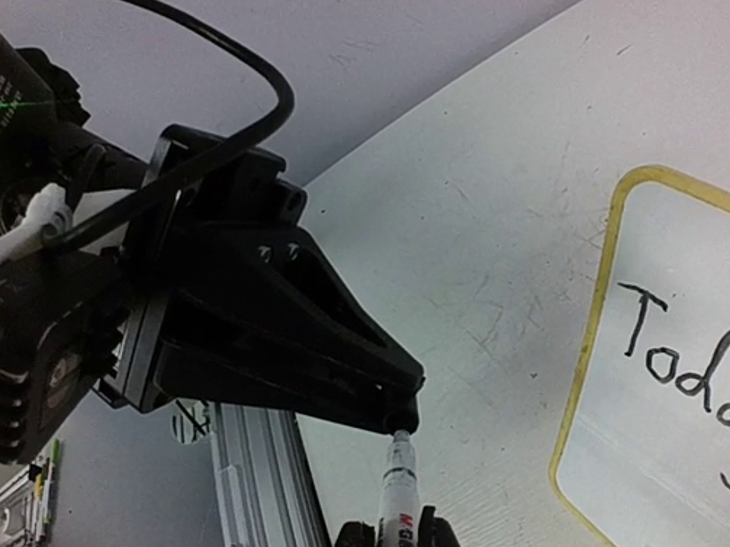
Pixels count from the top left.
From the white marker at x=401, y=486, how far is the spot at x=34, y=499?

78.3 centimetres.

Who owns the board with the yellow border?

The photo doesn't show who owns the board, so I can't tell.

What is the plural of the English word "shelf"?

Shelves

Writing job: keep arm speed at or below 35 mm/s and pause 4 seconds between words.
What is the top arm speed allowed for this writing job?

The top arm speed allowed is 35 mm/s.

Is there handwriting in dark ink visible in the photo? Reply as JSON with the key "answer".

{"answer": "yes"}

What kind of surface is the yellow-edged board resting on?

It is resting on a pale, scratched surface with a curved edge.

